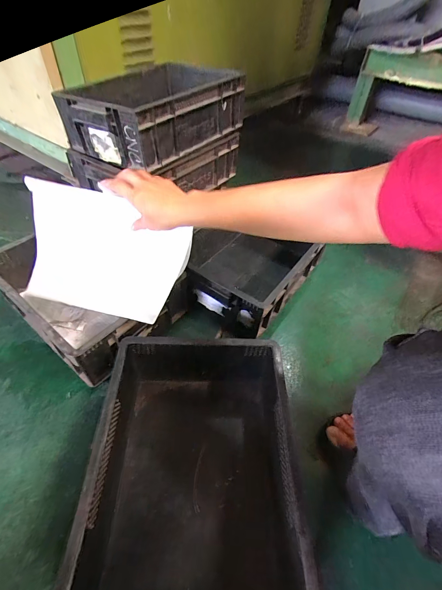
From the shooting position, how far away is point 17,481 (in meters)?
0.442

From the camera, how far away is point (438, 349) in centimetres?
17.3

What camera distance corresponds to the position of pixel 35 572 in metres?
0.373

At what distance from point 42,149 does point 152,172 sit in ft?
1.515

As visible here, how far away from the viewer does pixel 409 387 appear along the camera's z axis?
16.2 cm

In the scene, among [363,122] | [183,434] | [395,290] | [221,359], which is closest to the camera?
[183,434]

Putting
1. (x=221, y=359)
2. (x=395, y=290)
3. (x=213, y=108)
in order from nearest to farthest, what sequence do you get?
(x=221, y=359)
(x=213, y=108)
(x=395, y=290)

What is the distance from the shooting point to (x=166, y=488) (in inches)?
17.28

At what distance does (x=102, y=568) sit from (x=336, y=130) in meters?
1.817

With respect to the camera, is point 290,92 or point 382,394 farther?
point 290,92

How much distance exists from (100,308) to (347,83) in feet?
5.910

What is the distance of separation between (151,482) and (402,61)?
1684mm

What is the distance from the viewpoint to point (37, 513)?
416 millimetres

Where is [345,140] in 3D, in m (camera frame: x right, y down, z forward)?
(0.605, -0.749, 1.471)

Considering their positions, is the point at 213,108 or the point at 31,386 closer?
the point at 31,386

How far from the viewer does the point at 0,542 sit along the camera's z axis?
0.391 meters

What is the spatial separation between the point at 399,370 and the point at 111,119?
58.6cm

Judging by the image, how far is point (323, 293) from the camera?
2.361 ft

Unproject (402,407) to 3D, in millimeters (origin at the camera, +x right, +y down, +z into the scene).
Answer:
(96, 59, 159)

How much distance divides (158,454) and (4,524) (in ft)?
0.695

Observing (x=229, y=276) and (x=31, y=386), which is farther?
(x=229, y=276)

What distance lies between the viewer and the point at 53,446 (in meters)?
0.476

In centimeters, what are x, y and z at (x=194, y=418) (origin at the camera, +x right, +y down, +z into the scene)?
(-4.5, 20.8, 51.2)
